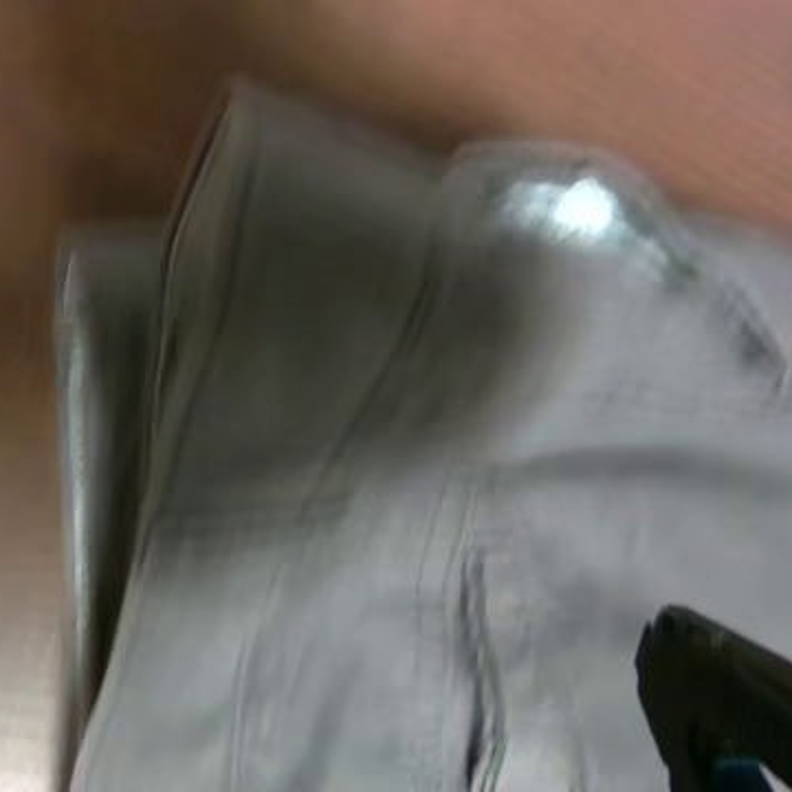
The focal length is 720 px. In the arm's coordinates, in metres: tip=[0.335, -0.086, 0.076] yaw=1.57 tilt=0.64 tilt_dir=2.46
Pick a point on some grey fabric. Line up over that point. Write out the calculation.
Grey fabric: pixel (529, 408)
Going straight down, the gripper lands at: (152, 543)
Gap right in the picture ≈ 0.115 m
Gap up in the picture ≈ 0.034 m
Picture right, in the arm's axes = (cos(yaw), sin(yaw)) = (cos(1.57), sin(1.57)) = (0.001, 1.000)
Picture up, in the arm's axes = (-sin(yaw), cos(yaw)) = (-1.000, 0.001)
Move = gap right * picture right + gap up * picture up = 0.115 * (0.001, 1.000) + 0.034 * (-1.000, 0.001) = (-0.034, 0.115) m
Target = tip + move = (0.335, -0.086) + (-0.034, 0.115) = (0.301, 0.029) m
Distance to move = sqrt((-0.034)^2 + 0.115^2) = 0.120 m
Lined up already (within 0.02 m)? 0.120 >= 0.02, so no
